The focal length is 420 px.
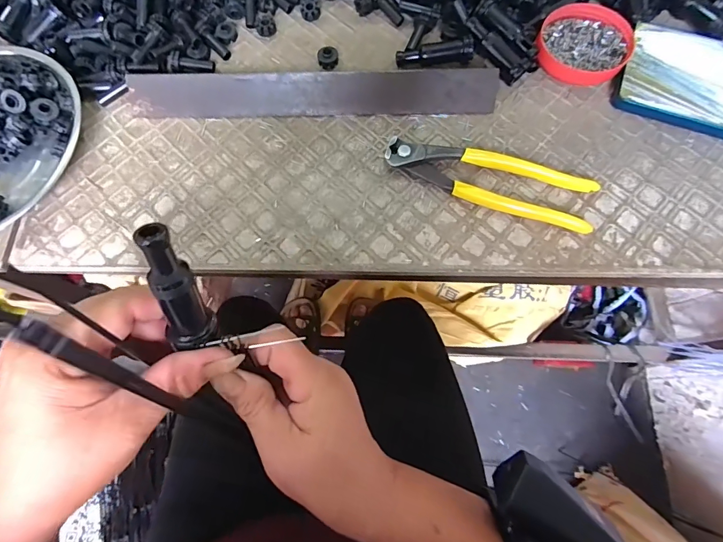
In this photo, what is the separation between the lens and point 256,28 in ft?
1.274

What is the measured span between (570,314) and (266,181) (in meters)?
0.984

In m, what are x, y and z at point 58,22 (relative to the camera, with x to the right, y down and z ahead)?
(-0.278, -0.228, 0.359)

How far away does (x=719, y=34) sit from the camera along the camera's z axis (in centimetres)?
38.0

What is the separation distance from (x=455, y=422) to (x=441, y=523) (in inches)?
10.45

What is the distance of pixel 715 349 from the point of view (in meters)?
0.883

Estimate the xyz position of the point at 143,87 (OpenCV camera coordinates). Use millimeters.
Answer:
(-193, -162, 352)

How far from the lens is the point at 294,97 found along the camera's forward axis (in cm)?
35.4

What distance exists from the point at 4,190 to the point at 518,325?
0.906 m

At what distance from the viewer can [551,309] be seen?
3.314 feet

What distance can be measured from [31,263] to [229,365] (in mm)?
236

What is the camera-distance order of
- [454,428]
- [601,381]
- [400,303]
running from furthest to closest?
[601,381] > [400,303] > [454,428]

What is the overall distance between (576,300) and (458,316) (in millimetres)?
392

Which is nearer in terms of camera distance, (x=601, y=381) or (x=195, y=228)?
(x=195, y=228)

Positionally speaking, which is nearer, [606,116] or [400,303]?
[606,116]

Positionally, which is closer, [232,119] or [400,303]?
[232,119]

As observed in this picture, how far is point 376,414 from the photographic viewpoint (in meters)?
0.534

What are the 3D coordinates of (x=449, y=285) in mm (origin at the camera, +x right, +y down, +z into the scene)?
(213, 34, 1030)

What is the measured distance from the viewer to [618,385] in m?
1.045

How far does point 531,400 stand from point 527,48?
89.4 centimetres

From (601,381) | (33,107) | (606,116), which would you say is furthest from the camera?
(601,381)

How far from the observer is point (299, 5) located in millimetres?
400

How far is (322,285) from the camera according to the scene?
1.046 meters
